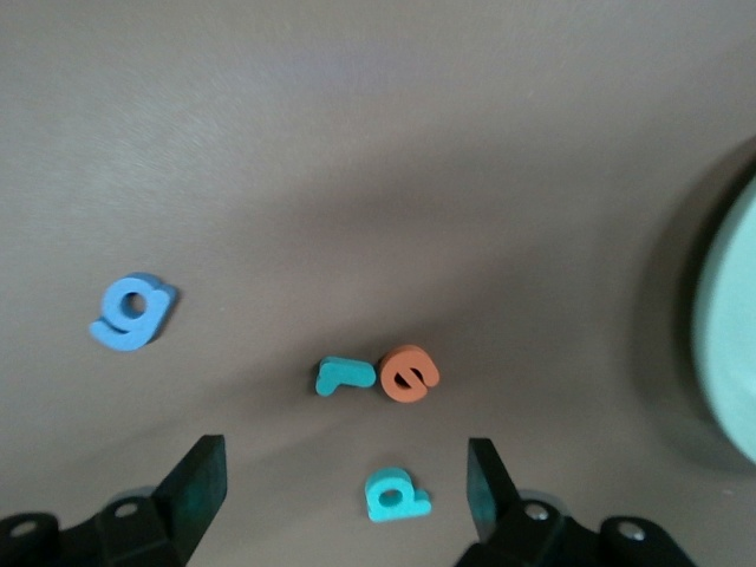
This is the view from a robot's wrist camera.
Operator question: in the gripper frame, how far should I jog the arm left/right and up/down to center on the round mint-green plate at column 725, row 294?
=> right 17.1 cm, up 5.0 cm
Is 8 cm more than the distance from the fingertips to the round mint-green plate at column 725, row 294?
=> nope
